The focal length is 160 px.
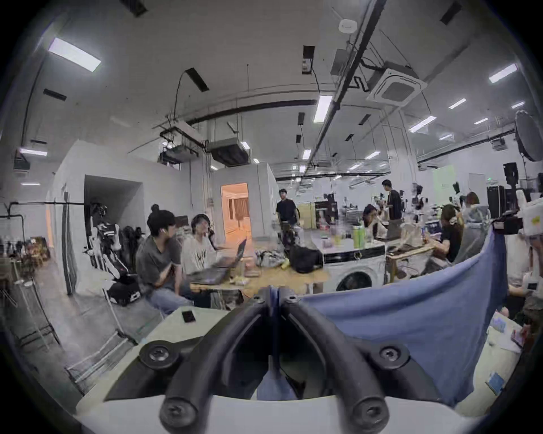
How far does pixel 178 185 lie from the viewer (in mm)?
5162

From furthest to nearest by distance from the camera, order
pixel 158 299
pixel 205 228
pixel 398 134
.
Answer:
pixel 398 134 → pixel 205 228 → pixel 158 299

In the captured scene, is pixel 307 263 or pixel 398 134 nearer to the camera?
pixel 307 263

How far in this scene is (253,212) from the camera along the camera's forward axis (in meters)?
6.175

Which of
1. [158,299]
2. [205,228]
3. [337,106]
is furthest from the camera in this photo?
[337,106]

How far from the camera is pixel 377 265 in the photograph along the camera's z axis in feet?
3.780

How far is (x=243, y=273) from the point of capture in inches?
45.72

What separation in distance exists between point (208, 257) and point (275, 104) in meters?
3.571

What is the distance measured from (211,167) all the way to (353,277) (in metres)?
6.378

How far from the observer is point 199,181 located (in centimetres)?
558.5

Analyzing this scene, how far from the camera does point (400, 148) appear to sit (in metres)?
4.680

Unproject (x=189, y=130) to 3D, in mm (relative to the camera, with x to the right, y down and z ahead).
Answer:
(-2073, -2178, 3327)

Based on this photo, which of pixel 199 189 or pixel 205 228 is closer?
pixel 205 228

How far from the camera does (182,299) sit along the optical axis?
40.44 inches

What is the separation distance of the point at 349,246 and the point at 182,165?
6.313m

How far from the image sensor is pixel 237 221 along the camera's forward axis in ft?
20.694

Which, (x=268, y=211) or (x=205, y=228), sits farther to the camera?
(x=268, y=211)

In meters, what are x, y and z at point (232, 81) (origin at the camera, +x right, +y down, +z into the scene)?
(-1.181, -4.088, 3.608)

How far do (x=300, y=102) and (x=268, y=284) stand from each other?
382.4cm

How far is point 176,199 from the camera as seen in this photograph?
16.301 feet

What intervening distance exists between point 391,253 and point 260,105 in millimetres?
3844

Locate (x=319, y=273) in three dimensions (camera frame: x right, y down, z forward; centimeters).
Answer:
(34.7, 40.7, 109.8)

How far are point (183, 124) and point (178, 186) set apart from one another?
2749 millimetres
